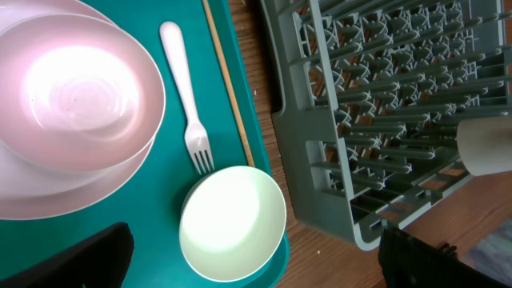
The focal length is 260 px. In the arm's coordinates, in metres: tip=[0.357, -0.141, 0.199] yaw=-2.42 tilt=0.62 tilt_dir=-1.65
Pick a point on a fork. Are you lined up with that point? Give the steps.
Fork: pixel (196, 136)
Going straight down, the gripper lands at: (167, 168)
Gap right in the image ≈ 0.028 m
Gap up in the image ≈ 0.034 m
Image right, in the arm's axes = (cos(yaw), sin(yaw)) = (cos(-2.42), sin(-2.42)) = (-0.751, -0.661)
Image up, in the arm's axes = (-sin(yaw), cos(yaw)) = (0.661, -0.751)
Move = gap right × image right + gap up × image up = 0.028 × (-0.751, -0.661) + 0.034 × (0.661, -0.751) = (0.001, -0.044) m
Target = tip + move = (0.357, -0.141) + (0.001, -0.044) = (0.358, -0.185) m
Distance to move = √(0.001² + (-0.044)²) = 0.044 m
Lined up (within 0.02 m)? 0.044 ≥ 0.02, so no
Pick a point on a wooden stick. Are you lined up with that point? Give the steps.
Wooden stick: pixel (219, 51)
Going straight down, the gripper lands at: (167, 168)
Gap right in the image ≈ 0.054 m
Gap up in the image ≈ 0.130 m
Image right, in the arm's axes = (cos(yaw), sin(yaw)) = (cos(-2.42), sin(-2.42)) = (-0.751, -0.661)
Image up, in the arm's axes = (-sin(yaw), cos(yaw)) = (0.661, -0.751)
Move = gap right × image right + gap up × image up = 0.054 × (-0.751, -0.661) + 0.130 × (0.661, -0.751) = (0.045, -0.133) m
Target = tip + move = (0.357, -0.141) + (0.045, -0.133) = (0.402, -0.274) m
Distance to move = √(0.045² + (-0.133)²) = 0.140 m
Lined up (within 0.02 m)? 0.140 ≥ 0.02, so no
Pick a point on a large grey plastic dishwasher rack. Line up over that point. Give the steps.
Large grey plastic dishwasher rack: pixel (390, 64)
Going straight down, the gripper lands at: (167, 168)
Gap right in the image ≈ 0.304 m
Gap up in the image ≈ 0.143 m
Image right, in the arm's axes = (cos(yaw), sin(yaw)) = (cos(-2.42), sin(-2.42)) = (-0.751, -0.661)
Image up, in the arm's axes = (-sin(yaw), cos(yaw)) = (0.661, -0.751)
Move = gap right × image right + gap up × image up = 0.304 × (-0.751, -0.661) + 0.143 × (0.661, -0.751) = (-0.134, -0.308) m
Target = tip + move = (0.357, -0.141) + (-0.134, -0.308) = (0.223, -0.449) m
Distance to move = √((-0.134)² + (-0.308)²) = 0.336 m
Lined up already (within 0.02 m)? 0.336 ≥ 0.02, so no
